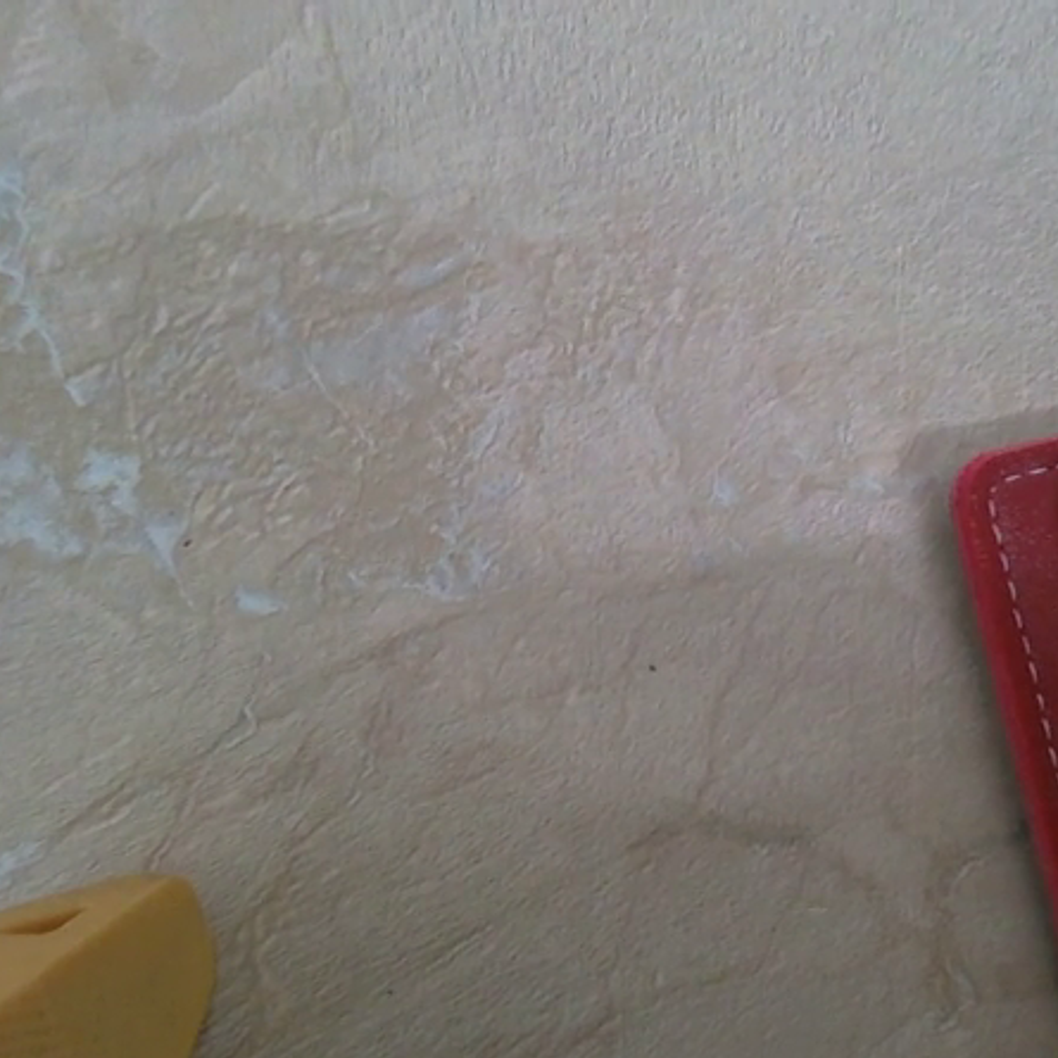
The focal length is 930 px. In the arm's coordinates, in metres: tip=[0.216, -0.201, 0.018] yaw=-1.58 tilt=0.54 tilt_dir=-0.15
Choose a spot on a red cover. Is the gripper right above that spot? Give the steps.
Red cover: pixel (1016, 493)
Where the gripper would land: (648, 889)
Error right in the picture ≈ 0.037 m
Error up in the picture ≈ 0.042 m
Picture right, in the arm's axes = (cos(yaw), sin(yaw)) = (cos(-1.58), sin(-1.58)) = (-0.009, -1.000)
Picture up, in the arm's axes = (-sin(yaw), cos(yaw)) = (1.000, -0.009)
Move = error right × picture right + error up × picture up = 0.037 × (-0.009, -1.000) + 0.042 × (1.000, -0.009) = (0.042, -0.037) m
New position = tip + move = (0.216, -0.201) + (0.042, -0.037) = (0.258, -0.238) m
Length of the move = √(0.042² + (-0.037)²) = 0.056 m
Lined up (within 0.02 m)? 0.056 ≥ 0.02, so no
